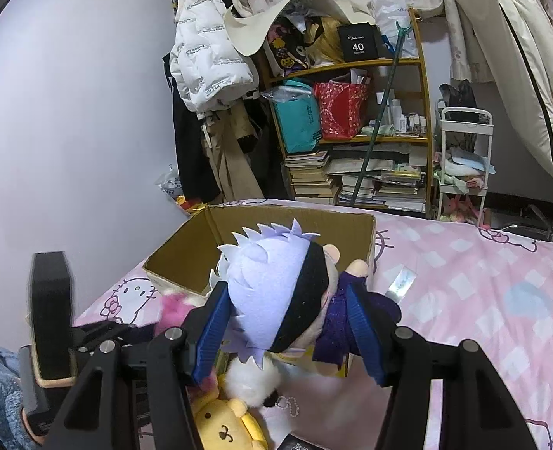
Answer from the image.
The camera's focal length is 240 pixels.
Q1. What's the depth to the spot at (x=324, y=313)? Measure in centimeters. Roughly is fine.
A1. 11cm

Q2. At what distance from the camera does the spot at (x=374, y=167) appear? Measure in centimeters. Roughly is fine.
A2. 97cm

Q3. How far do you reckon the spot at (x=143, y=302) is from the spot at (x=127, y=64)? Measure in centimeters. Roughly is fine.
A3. 125cm

